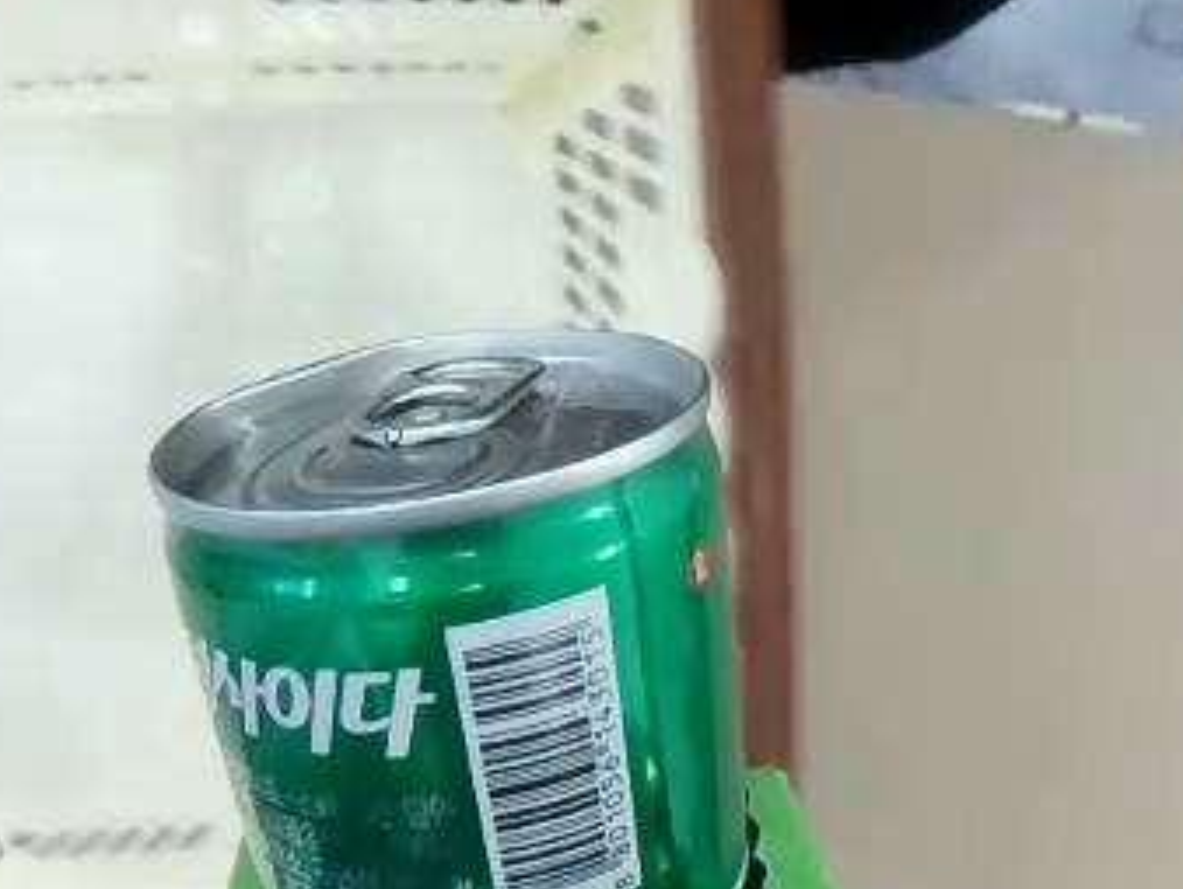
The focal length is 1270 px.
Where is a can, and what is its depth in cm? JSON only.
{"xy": [467, 810], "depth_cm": 10.5}
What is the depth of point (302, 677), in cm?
10.4
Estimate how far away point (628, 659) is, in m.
0.104
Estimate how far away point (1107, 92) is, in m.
1.347
